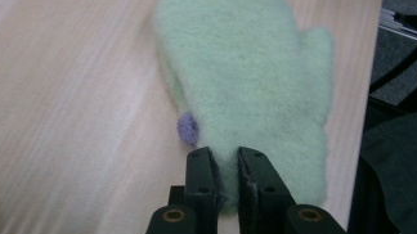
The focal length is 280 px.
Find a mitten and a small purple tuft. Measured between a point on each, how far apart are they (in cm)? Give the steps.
Mitten: pixel (245, 93), depth: about 10.3 cm
Small purple tuft: pixel (188, 129), depth: about 10.5 cm
Offset in the image plane: about 2.5 cm
Depth offset = 10.5 - 10.3 = 0.2 cm
Total distance = sqrt(offset in the image plane^2 + depth offset^2) = sqrt(2.5^2 + 0.2^2) = 2.5 cm
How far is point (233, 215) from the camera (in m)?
0.11
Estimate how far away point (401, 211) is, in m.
0.22
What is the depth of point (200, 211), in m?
0.07
